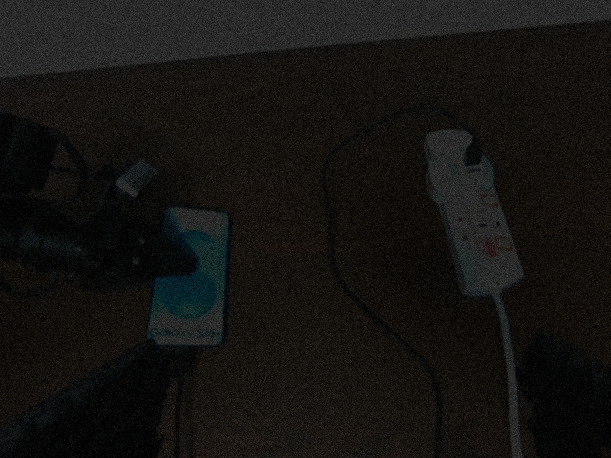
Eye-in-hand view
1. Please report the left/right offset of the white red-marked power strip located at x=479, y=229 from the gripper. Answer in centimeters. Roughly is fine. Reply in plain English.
It's 15 cm right.
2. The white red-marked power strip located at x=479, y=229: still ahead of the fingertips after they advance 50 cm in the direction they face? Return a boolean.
false
